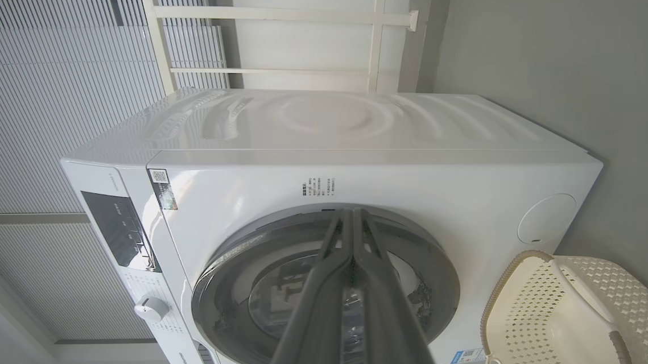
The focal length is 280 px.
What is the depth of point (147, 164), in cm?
36.9
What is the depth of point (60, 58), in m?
1.203
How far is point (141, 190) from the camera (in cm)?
38.4
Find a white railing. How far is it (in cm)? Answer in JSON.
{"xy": [376, 18], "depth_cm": 107.9}
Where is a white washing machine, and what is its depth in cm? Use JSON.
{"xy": [215, 183], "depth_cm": 37.8}
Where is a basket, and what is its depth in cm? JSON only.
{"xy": [576, 322], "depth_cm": 49.3}
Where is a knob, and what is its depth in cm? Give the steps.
Position in the image: (152, 308)
Edges: (139, 300), (163, 317)
Span in the image = sqrt((163 - 139)^2 + (317 - 300)^2) = 29 px
Real span ≈ 5.3 cm
Distance = focal length * real span / span in the image = 280 * 5.3 / 29 = 51.2 cm
